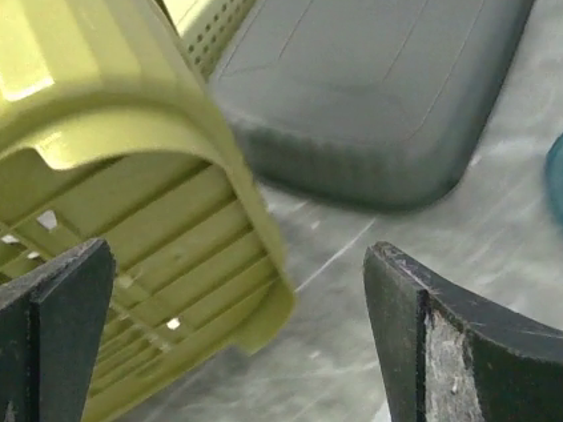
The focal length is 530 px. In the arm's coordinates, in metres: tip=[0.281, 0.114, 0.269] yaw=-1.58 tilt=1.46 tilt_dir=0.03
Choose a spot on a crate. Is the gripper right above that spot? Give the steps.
Crate: at (17, 111)
Going straight down, the gripper lands at: (362, 407)
Offset right in the image ≈ -0.069 m
Offset up in the image ≈ 0.043 m
Image right, in the arm's axes = (cos(yaw), sin(yaw)) = (cos(-1.58), sin(-1.58)) = (-0.009, -1.000)
Image up, in the arm's axes = (-sin(yaw), cos(yaw)) = (1.000, -0.009)
Move = offset right × image right + offset up × image up = -0.069 × (-0.009, -1.000) + 0.043 × (1.000, -0.009) = (0.044, 0.069) m
Target = tip + move = (0.281, 0.114) + (0.044, 0.069) = (0.325, 0.183) m
Distance to move = √(0.044² + 0.069²) = 0.082 m
Lined up (within 0.02 m)? 0.082 ≥ 0.02, so no
